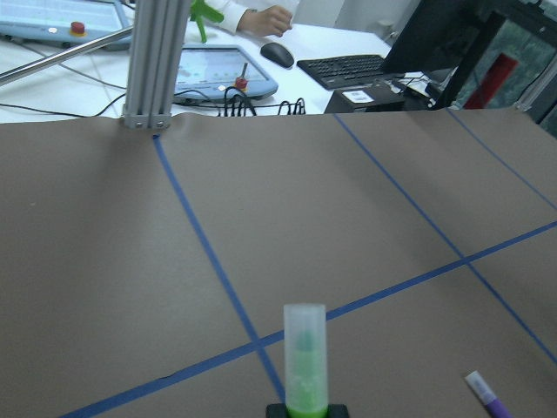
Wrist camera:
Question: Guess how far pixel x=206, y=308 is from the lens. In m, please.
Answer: Roughly 0.438 meters from the viewpoint.

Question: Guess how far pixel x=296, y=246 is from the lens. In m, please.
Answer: Roughly 0.549 meters from the viewpoint.

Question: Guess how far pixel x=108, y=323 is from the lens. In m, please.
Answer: Roughly 0.392 meters from the viewpoint.

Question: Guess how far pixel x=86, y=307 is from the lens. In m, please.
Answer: Roughly 0.396 meters from the viewpoint.

